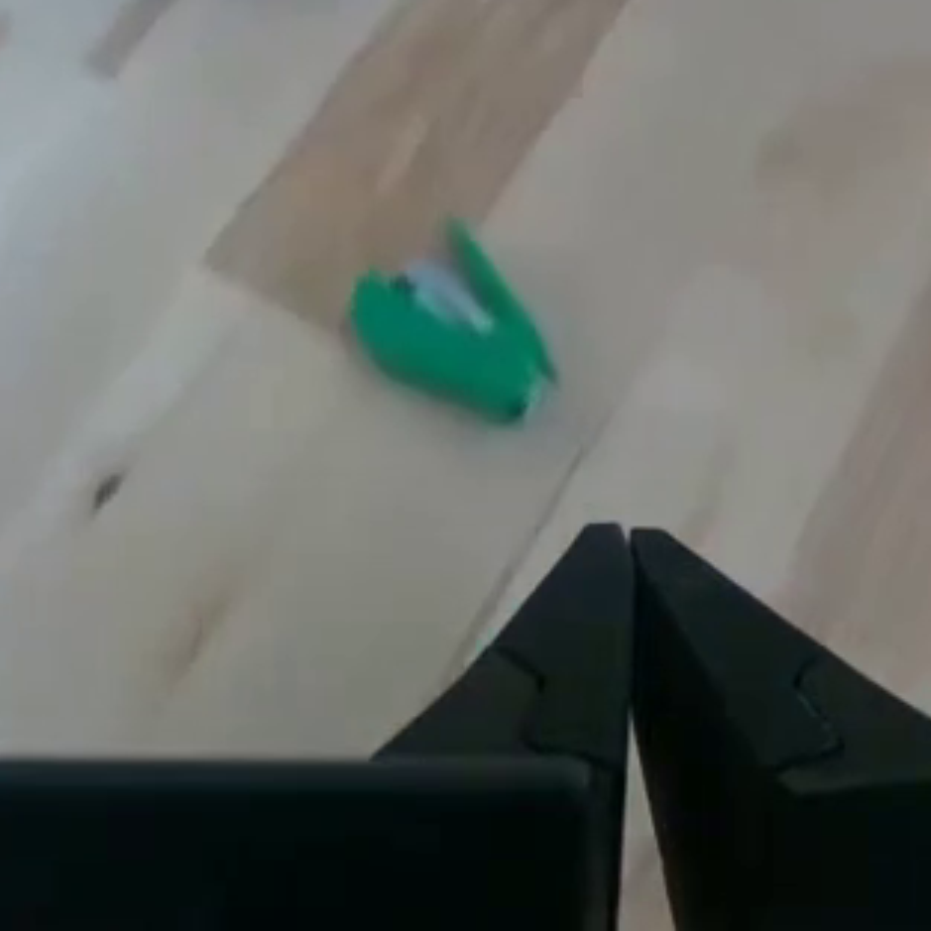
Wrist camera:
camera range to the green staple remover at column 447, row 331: 18.0 centimeters
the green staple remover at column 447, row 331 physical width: 2.7 centimeters
